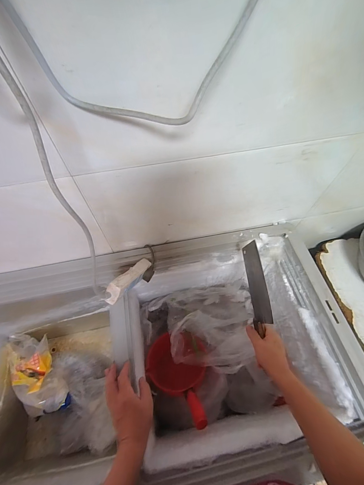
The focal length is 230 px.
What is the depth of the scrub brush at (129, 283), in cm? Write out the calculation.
Edges: (105, 300), (149, 260)
True size across the view ≈ 14.5 cm
Apparent size = √((149 − 105)² + (300 − 260)²) = 59 px
Depth = focal length × true size ÷ apparent size = 230 × 14.5 ÷ 59 = 56.5 cm
